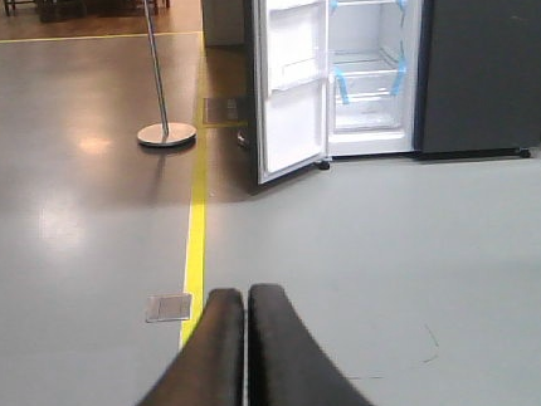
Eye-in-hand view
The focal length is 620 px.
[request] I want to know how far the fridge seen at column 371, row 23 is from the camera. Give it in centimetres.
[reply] About 271cm.
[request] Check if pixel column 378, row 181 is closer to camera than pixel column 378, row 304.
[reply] No.
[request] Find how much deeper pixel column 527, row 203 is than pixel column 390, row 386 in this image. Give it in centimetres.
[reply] About 74cm.
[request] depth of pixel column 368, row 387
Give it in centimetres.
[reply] About 138cm.
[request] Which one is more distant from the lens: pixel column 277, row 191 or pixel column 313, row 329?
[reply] Pixel column 277, row 191.
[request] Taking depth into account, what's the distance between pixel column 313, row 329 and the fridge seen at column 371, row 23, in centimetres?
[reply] About 163cm.
